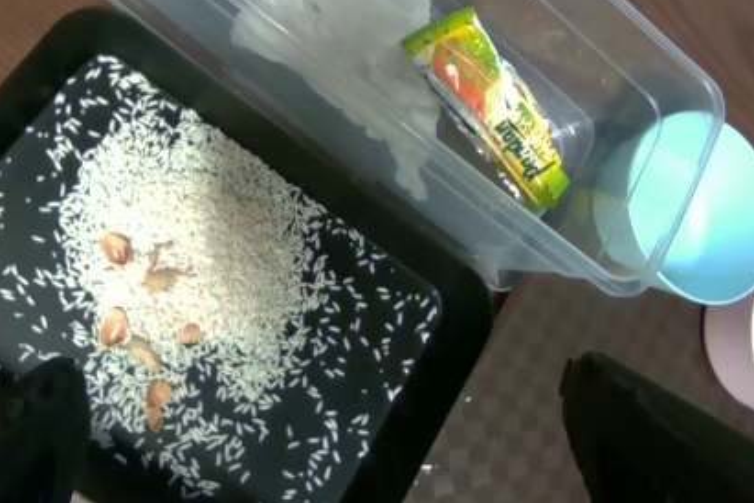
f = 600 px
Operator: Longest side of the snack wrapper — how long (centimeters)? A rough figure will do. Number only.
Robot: 13
